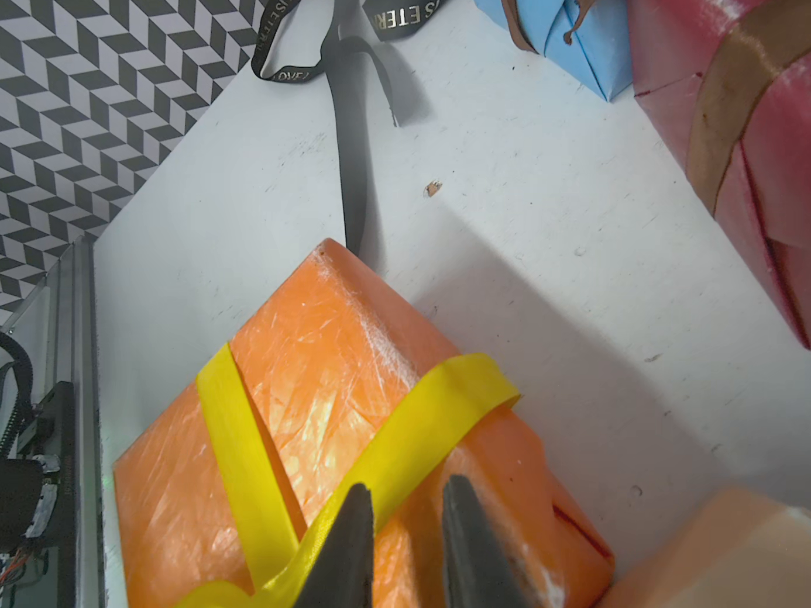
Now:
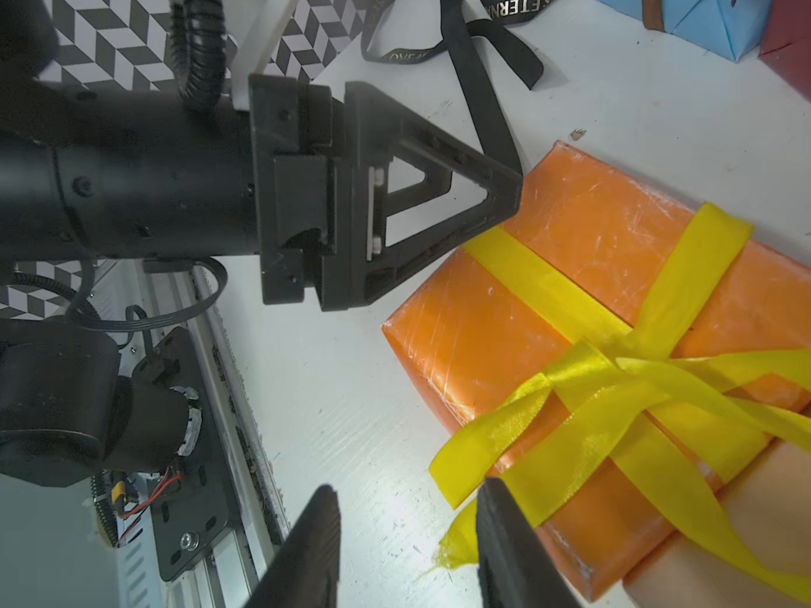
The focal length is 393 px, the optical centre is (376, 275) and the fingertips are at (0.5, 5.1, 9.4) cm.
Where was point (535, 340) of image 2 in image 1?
[220, 537]
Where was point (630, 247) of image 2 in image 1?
[339, 425]
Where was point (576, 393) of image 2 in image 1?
out of view
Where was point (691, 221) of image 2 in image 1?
[403, 400]
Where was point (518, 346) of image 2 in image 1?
[204, 542]
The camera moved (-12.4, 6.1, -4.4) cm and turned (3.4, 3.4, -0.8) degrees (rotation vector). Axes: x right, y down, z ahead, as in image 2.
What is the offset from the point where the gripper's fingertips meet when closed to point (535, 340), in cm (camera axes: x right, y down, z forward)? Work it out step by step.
Match in image 1: (220, 537)
Lens distortion: small
Corrected for the turn = (220, 537) rotated by (-3.4, -3.4, 0.8) degrees = (181, 577)
Parallax in x = 181 - 535 = -354 px
Pixels from centre = 181 - 376 = -195 px
Depth = (focal length * move right - pixels from centre * move ahead) / parallax = (393 * (-12.4) - (-195) * (-4.4)) / (-354) = (-4873.2 - 858) / (-354) = -5731.2 / (-354) = 16.2 cm
Right of the camera: about 6.5 cm
Down from the camera: about 2.5 cm
From the fingertips = (right, down, depth) - fingertips = (6.5, 2.5, 16.2) - (0.5, 5.1, 9.4) = (6.0, -2.6, 6.8) cm
Between the fingers? no
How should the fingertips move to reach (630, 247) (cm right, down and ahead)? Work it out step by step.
Match in image 1: (339, 425)
Lens distortion: small
Corrected for the turn = (339, 425) rotated by (-3.4, -3.4, 0.8) degrees = (312, 453)
Parallax in x = 312 - 630 = -318 px
Pixels from centre = 312 - 376 = -64 px
Depth = (focal length * move right - pixels from centre * move ahead) / parallax = (393 * (-12.4) - (-64) * (-4.4)) / (-318) = (-4873.2 - 281.6) / (-318) = -5154.8 / (-318) = 16.2 cm
Right of the camera = (x - centre x) * depth / focal length = (630 - 376) * 16.2 / 393 = 10.5 cm
Down from the camera = (y - centre y) * depth / focal length = (247 - 275) * 16.2 / 393 = -1.2 cm
From the fingertips = (right, down, depth) - fingertips = (10.5, -1.2, 16.2) - (0.5, 5.1, 9.4) = (10.0, -6.3, 6.8) cm
Between the fingers? no
